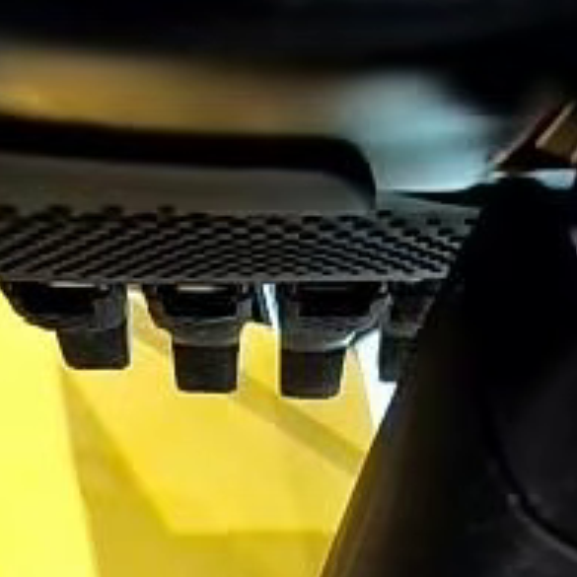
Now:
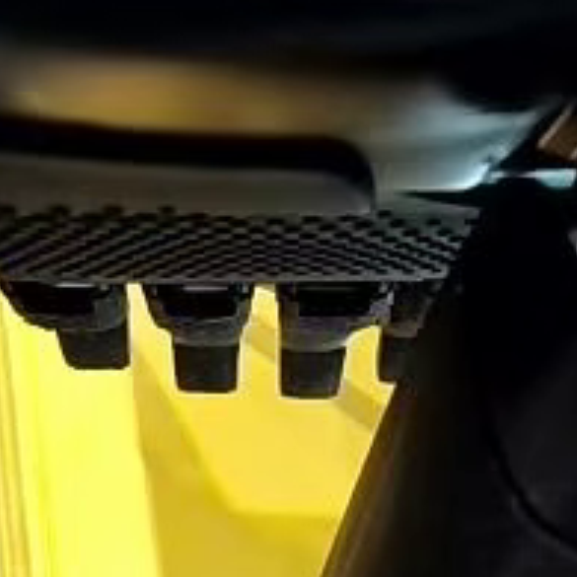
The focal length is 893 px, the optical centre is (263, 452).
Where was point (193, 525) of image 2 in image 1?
[132, 544]
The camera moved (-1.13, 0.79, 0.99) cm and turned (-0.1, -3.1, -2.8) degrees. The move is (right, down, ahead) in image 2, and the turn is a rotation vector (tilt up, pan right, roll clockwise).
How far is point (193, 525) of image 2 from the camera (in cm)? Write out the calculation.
Same point in image 1: (132, 544)
Lens distortion: small
With the camera's turn undone = (132, 544) rotated by (0.1, 3.1, 2.8) degrees = (177, 537)
Disparity in x = 177 - 193 = -16 px
Pixels from centre = 177 - 263 = -86 px
Depth = (focal length · move right - pixels from centre · move ahead) / disparity = (893 · (-1.13) - (-86) · 0.99) / (-16) = (-1009.09 - (-85.14)) / (-16) = -923.95 / (-16) = 57.7 cm
